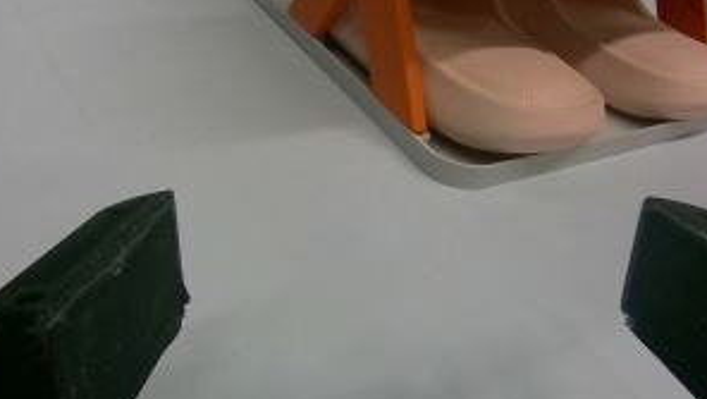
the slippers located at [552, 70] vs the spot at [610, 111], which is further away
Looks like the spot at [610, 111].
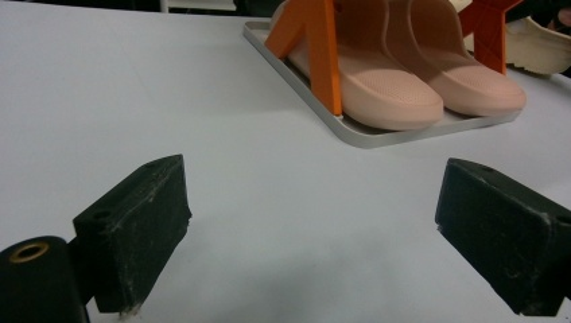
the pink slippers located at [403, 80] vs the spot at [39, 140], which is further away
Looks like the pink slippers located at [403, 80].
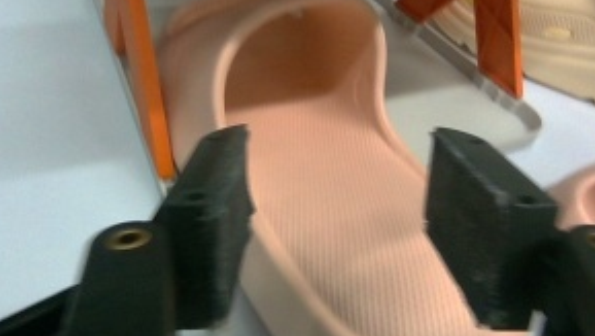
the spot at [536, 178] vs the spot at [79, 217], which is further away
Looks like the spot at [536, 178].
